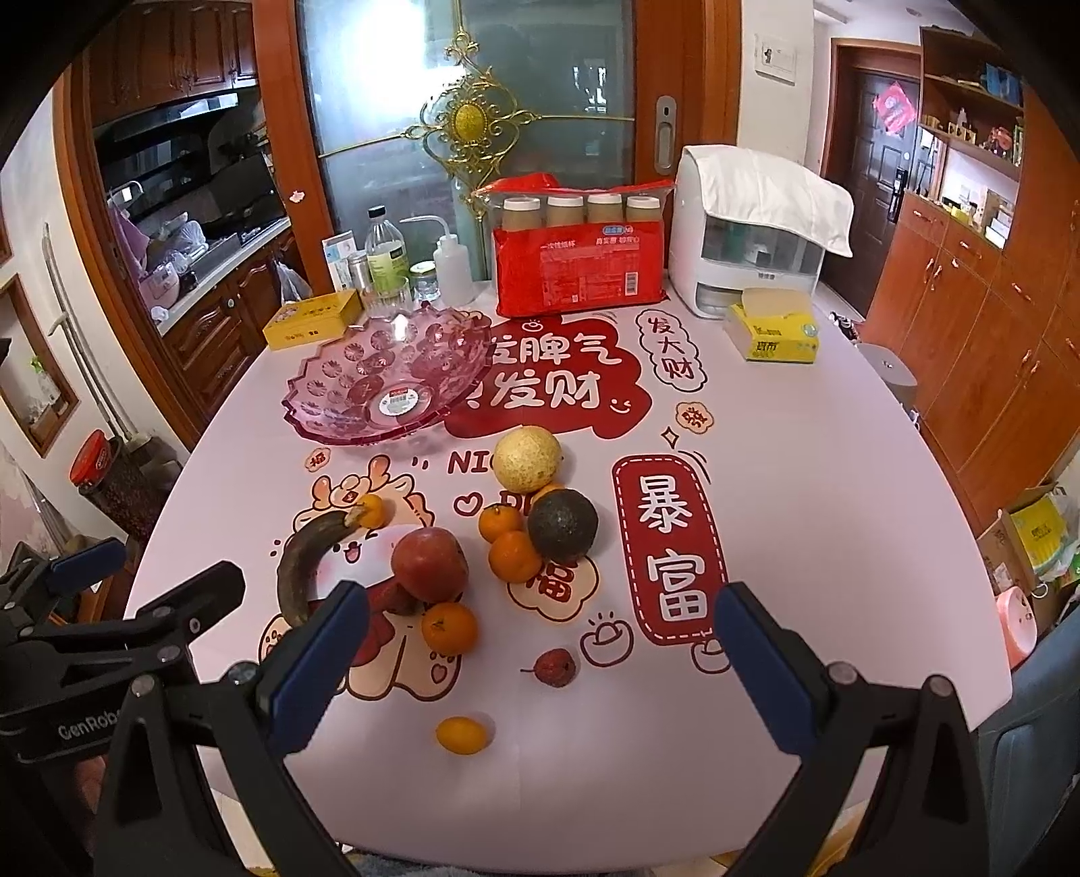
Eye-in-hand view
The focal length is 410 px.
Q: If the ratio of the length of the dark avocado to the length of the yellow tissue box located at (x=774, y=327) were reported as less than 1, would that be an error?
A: no
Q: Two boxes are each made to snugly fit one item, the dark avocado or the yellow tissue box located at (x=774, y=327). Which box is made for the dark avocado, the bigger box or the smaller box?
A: the smaller box
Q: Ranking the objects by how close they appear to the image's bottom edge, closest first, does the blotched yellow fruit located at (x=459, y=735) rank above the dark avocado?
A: yes
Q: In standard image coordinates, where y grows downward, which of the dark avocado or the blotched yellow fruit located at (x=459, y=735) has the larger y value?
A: the blotched yellow fruit
